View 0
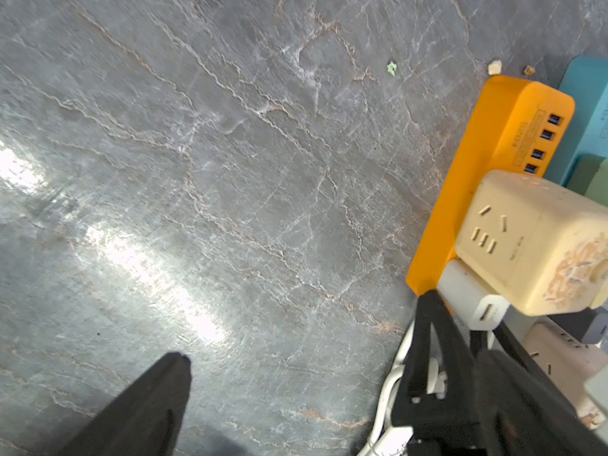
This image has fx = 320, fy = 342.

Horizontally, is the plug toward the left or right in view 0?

right

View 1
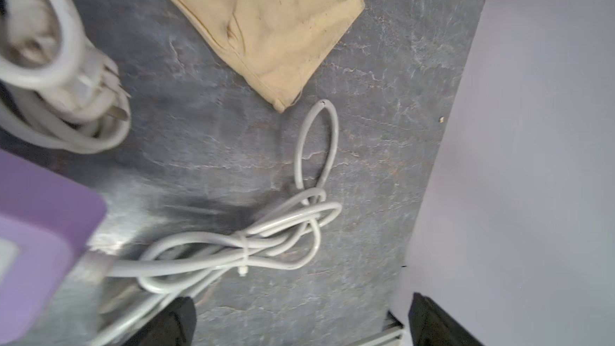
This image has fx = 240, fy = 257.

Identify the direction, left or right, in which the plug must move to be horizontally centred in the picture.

right

